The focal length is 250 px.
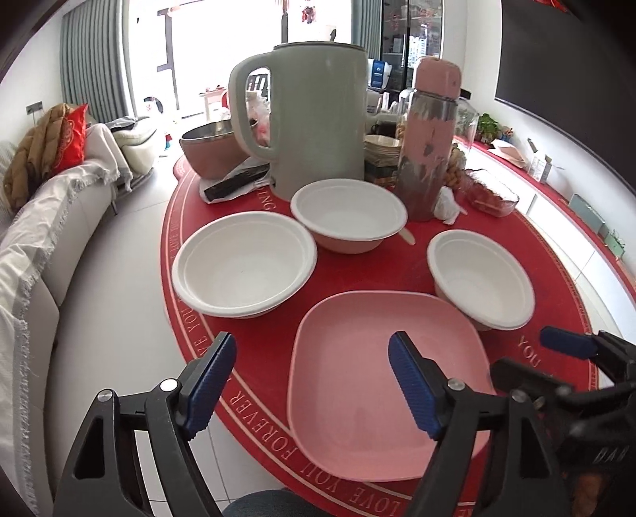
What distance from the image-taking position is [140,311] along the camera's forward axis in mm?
736

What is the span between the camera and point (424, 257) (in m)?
0.274

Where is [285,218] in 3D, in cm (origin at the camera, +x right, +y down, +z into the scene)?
(-2.7, -5.4, 24.3)

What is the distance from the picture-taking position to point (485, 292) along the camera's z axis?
0.740 feet

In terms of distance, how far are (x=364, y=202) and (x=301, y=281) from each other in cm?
16.8

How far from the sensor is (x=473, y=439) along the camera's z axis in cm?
4.4

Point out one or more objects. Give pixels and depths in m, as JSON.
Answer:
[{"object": "pink bottle", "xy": [429, 139], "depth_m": 0.239}, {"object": "pink plate", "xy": [382, 358], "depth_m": 0.170}, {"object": "red round table", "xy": [358, 271], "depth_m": 0.257}, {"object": "large bowl", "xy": [245, 265], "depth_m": 0.245}, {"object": "grey-green kettle", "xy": [318, 119], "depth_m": 0.275}, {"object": "small bowl", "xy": [483, 278], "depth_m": 0.233}]

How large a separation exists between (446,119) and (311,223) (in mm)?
212

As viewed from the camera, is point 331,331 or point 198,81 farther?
point 198,81

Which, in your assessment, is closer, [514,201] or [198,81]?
[514,201]

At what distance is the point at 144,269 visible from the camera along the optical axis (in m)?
0.880

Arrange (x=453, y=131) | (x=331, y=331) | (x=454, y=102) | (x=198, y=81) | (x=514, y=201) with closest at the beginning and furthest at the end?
(x=331, y=331) → (x=454, y=102) → (x=453, y=131) → (x=514, y=201) → (x=198, y=81)

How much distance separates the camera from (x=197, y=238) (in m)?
0.226

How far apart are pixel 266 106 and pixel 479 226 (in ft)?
1.570

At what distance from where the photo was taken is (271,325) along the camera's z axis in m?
0.211

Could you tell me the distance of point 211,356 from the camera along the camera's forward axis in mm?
88

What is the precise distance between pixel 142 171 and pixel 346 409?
1.870 meters

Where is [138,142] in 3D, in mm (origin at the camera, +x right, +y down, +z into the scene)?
(-1188, -881, 1183)
